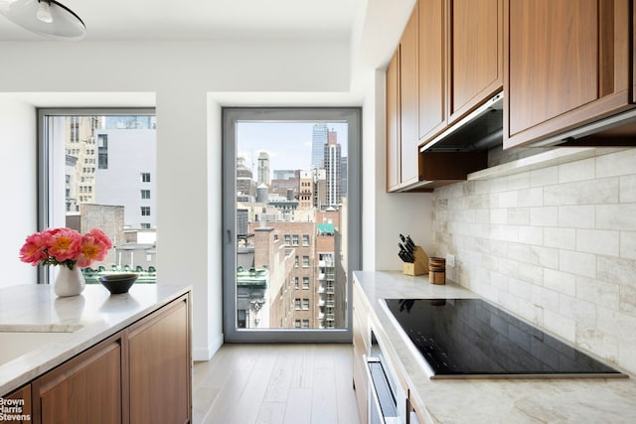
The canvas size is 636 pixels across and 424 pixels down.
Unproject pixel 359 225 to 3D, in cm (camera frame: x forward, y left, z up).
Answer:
(355, -41, -14)

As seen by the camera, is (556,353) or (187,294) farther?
(187,294)

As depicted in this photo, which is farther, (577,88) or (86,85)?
(86,85)

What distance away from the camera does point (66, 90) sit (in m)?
3.15

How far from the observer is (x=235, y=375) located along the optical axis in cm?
286

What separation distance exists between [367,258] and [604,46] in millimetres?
2596

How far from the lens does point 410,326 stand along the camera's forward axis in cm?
135

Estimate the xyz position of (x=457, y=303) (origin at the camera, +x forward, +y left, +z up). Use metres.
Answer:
(1.74, -0.68, -0.45)

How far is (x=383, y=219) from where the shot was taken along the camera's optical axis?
265 cm

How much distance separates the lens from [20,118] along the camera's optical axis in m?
3.43

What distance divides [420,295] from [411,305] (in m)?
0.24

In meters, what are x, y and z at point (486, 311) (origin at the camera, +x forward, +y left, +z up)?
(1.59, -0.75, -0.44)

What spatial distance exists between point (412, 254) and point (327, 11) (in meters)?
1.93

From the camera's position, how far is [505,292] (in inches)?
64.7

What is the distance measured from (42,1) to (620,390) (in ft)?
8.60

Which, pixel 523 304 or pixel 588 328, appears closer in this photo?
pixel 588 328

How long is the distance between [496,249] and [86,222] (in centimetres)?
383

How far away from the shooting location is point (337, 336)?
11.6 feet

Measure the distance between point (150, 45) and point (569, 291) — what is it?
3.51m

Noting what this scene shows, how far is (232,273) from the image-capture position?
3590 mm

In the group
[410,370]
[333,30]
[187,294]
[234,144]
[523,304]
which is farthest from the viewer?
[234,144]

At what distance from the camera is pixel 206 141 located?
3162mm

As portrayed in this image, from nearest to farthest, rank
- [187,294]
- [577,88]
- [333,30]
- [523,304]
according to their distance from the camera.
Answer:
[577,88], [523,304], [187,294], [333,30]
